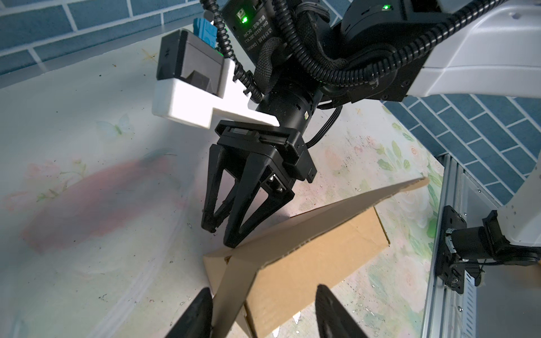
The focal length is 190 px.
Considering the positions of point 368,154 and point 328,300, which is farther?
point 368,154

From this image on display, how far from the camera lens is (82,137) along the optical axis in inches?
9.87

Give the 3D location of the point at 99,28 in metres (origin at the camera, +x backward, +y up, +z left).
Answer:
(-0.305, 0.230, 0.264)

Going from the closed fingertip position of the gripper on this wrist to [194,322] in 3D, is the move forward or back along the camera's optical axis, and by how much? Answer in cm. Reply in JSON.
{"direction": "back", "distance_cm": 2.5}

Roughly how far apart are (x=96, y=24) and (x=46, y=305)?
14.46 inches

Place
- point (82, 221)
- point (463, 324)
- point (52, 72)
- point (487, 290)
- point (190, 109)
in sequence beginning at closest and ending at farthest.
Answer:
point (190, 109) < point (82, 221) < point (52, 72) < point (463, 324) < point (487, 290)

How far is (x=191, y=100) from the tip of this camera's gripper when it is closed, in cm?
11.2

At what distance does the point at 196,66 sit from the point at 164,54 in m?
0.023

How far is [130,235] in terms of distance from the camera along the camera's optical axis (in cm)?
23.4

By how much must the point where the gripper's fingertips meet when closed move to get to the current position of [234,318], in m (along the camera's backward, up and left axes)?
(0.021, 0.000, 0.012)

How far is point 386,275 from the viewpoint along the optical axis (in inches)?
14.10

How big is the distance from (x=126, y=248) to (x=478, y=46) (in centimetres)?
36.9

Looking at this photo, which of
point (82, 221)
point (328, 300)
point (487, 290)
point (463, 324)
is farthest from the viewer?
point (487, 290)

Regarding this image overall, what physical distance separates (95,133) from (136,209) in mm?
116

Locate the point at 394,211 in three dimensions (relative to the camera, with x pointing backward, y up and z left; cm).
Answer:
(-42.7, -6.3, -29.3)

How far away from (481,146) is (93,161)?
35.97 inches

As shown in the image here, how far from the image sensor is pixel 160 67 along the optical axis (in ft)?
0.412

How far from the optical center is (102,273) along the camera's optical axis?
21.2 centimetres

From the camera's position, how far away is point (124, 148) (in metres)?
0.265

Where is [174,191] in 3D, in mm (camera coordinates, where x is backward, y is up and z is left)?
(-269, -13, 127)

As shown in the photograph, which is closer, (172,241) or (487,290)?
(172,241)

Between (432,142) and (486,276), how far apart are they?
1.219ft

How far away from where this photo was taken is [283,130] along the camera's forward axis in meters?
0.164

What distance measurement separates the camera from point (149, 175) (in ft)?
0.867

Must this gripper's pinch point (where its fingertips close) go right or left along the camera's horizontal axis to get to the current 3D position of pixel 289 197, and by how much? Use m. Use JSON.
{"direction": "right", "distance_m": 0.024}

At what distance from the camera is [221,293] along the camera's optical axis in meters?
0.109

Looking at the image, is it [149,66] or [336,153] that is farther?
[336,153]
